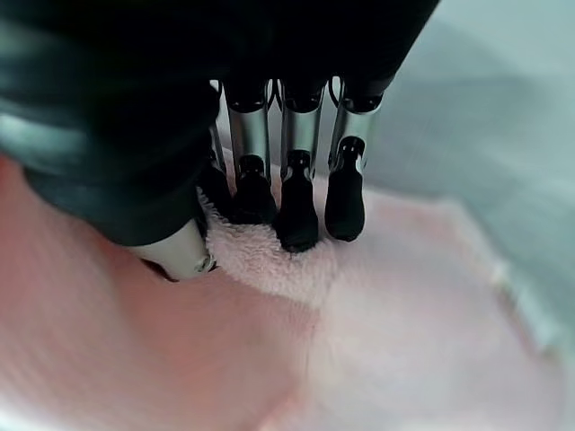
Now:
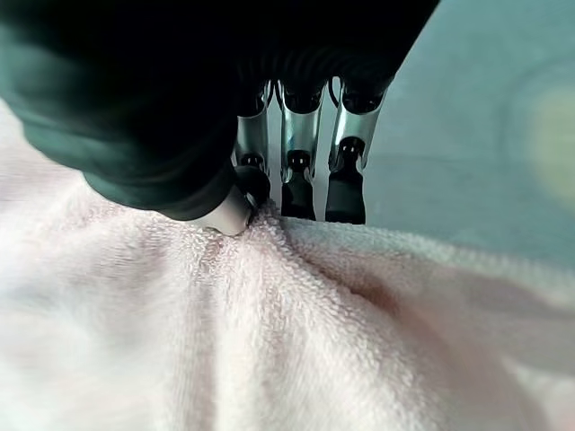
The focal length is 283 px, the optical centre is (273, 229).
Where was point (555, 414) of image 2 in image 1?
out of view
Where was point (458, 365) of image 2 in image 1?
out of view
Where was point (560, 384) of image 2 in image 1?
out of view
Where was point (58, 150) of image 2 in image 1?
on the gripper
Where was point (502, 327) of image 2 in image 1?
out of view
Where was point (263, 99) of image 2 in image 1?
on the gripper
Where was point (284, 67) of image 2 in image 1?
on the gripper
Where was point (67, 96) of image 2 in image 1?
on the gripper
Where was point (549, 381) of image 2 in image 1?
out of view
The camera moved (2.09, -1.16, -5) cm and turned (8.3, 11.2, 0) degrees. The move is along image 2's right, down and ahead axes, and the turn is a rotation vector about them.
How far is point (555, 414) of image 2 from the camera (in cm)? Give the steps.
Same point in image 1: out of view, so can't triangulate
Depth by eye: about 12.3 cm
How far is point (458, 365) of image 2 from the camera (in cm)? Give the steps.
Same point in image 1: out of view, so can't triangulate
Depth by eye: about 12.7 cm
